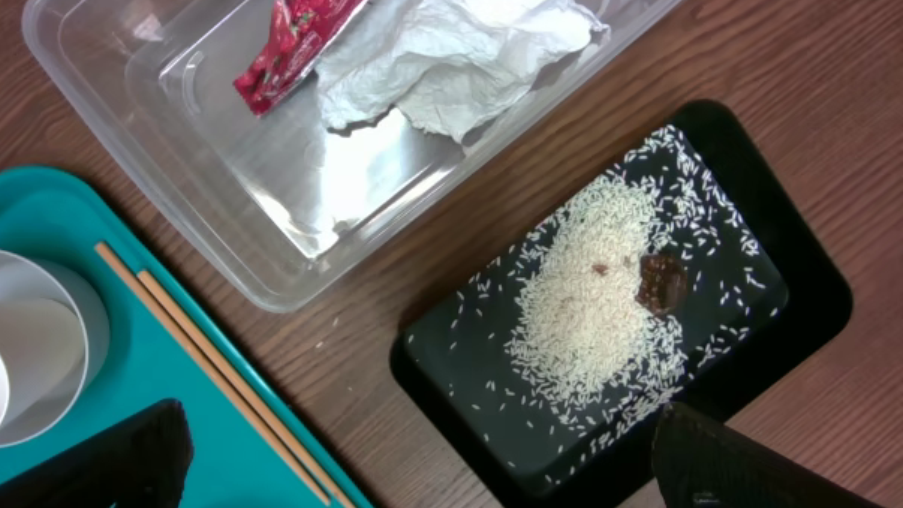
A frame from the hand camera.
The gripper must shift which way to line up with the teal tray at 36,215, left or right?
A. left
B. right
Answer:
A. left
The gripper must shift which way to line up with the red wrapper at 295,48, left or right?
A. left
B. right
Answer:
A. left
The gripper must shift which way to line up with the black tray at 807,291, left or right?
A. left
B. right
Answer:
B. right
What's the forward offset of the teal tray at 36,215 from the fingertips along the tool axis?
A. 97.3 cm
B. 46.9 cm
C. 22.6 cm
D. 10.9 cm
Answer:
C. 22.6 cm
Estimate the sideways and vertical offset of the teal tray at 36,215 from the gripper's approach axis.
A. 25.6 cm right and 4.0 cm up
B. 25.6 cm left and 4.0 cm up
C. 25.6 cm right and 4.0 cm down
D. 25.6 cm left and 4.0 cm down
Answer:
D. 25.6 cm left and 4.0 cm down
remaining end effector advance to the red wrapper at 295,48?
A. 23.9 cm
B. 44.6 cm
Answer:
A. 23.9 cm
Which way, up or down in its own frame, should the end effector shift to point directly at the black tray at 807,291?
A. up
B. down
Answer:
B. down
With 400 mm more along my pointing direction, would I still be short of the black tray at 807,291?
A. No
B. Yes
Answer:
A. No
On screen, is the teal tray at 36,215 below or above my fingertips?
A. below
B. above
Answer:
B. above
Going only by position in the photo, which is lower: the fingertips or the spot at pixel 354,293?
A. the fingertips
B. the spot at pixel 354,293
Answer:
A. the fingertips
